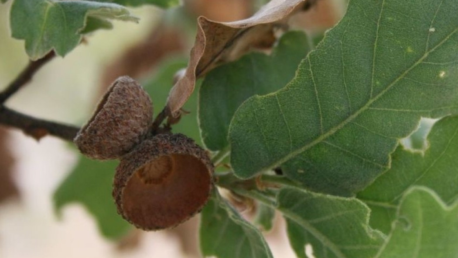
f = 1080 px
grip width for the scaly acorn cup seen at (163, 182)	1.6 cm
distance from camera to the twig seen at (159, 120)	16.6 cm
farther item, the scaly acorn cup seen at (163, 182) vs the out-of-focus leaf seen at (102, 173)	the out-of-focus leaf
